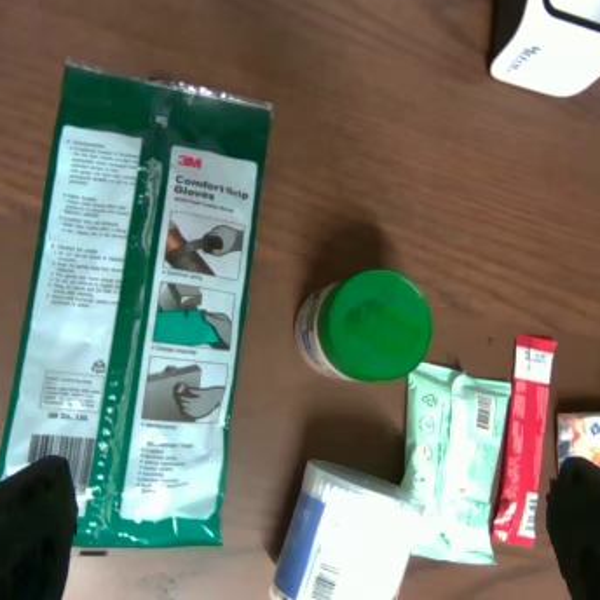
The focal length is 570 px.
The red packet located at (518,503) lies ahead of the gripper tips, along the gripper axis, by 9.3 inches.
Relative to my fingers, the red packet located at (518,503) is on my right.
